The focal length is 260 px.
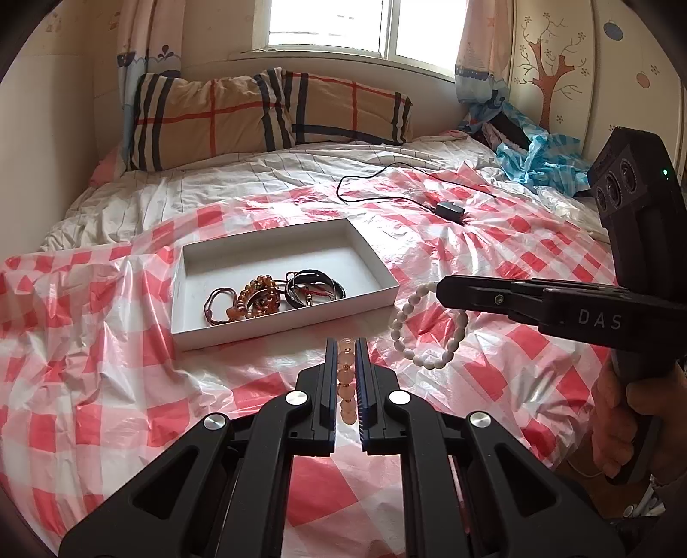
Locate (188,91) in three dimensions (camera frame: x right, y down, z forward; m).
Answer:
(-0.554, -0.677, 0.652)

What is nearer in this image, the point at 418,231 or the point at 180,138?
the point at 418,231

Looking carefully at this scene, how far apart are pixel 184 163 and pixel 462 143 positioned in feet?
4.055

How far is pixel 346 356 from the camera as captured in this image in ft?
0.394

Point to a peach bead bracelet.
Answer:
(347, 378)

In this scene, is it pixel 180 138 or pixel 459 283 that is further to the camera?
pixel 180 138

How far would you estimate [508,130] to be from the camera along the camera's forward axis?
1.078m

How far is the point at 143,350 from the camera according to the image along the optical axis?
9.99 inches

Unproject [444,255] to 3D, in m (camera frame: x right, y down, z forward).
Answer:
(0.174, -0.041, 0.426)

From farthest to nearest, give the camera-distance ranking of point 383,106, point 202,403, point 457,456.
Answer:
point 383,106, point 202,403, point 457,456

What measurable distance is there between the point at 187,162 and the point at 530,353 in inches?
42.09

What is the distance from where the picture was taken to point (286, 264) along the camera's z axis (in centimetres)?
40.7

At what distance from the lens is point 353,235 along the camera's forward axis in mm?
452

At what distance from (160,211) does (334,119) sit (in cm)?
74.2

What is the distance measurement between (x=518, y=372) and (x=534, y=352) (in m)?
0.047

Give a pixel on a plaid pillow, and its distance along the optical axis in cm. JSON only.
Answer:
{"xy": [265, 116], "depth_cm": 80.8}

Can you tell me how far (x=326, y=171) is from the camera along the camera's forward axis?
2.541 ft

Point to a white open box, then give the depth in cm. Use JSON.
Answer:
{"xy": [374, 296], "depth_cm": 33.6}

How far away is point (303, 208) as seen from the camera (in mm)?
569

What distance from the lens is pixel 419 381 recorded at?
25.3 cm
